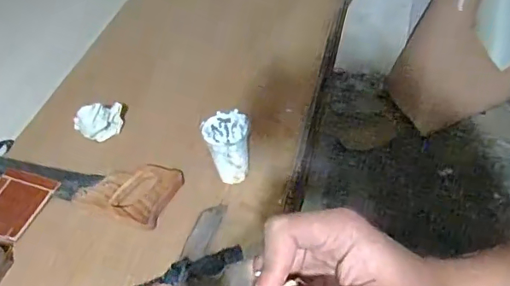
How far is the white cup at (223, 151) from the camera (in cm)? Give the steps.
Endpoints: (228, 110), (228, 185)
Real span: about 10.9 cm
Span in the image = 185 - 110 = 75 px
Focal length: about 510 px
Depth = focal length * real span / span in the image = 510 * 10.9 / 75 = 74.1 cm
